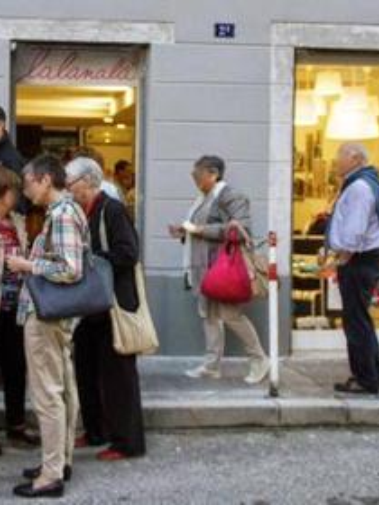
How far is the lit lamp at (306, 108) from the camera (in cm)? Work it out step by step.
Edges: (306, 91), (306, 126)
Real size ≈ 31.2 cm
Apparent size = 126 − 91 = 35 px
Focal length ≈ 1060 px
Distance from the camera = focal length × real size / apparent size = 1060 × 31.2 / 35 = 944.9 cm
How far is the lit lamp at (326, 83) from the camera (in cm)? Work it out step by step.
Edges: (314, 85), (342, 85)
Real size ≈ 25.2 cm
Apparent size = 342 − 314 = 28 px
Distance from the camera = focal length × real size / apparent size = 1060 × 25.2 / 28 = 954.0 cm
